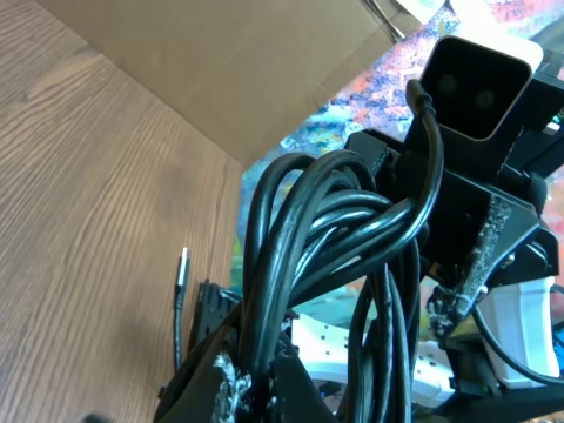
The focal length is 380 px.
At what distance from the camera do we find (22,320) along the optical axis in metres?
0.389

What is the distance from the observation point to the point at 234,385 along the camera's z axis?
68 millimetres

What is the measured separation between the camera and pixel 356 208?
10.9cm

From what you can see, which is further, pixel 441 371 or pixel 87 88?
pixel 87 88

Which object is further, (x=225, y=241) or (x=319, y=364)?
(x=225, y=241)

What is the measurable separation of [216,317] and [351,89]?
563 mm

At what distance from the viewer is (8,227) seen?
1.412 ft

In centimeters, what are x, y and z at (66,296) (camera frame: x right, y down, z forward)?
(-25.7, 10.2, 43.9)

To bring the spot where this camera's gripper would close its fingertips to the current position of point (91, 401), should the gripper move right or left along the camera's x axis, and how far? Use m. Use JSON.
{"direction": "left", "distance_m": 0.200}

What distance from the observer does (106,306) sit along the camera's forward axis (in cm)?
47.1

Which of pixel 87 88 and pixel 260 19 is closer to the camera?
pixel 87 88

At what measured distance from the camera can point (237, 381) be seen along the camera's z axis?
7.4 centimetres

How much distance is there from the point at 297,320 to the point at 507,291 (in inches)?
8.25

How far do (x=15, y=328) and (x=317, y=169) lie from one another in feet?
1.382

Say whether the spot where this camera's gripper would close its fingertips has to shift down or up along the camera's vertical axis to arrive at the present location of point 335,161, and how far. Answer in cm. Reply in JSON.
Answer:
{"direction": "up", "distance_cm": 4.8}

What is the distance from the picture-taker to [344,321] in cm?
139.5

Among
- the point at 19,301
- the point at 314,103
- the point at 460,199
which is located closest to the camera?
the point at 460,199

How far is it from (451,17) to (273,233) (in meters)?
0.815

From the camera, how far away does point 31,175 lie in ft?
1.604

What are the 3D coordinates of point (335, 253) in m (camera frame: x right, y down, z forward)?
(0.014, 0.011, 0.103)

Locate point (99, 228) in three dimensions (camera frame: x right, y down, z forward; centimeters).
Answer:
(-26.0, 2.4, 52.6)

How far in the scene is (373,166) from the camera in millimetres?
198

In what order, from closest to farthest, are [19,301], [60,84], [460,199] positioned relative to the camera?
[460,199]
[19,301]
[60,84]

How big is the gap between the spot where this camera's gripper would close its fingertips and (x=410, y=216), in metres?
0.058

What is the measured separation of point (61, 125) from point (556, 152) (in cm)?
62.1

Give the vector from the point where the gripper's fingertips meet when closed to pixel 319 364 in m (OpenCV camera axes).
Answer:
(0.046, 0.132, 0.319)

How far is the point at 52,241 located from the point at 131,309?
0.435 ft
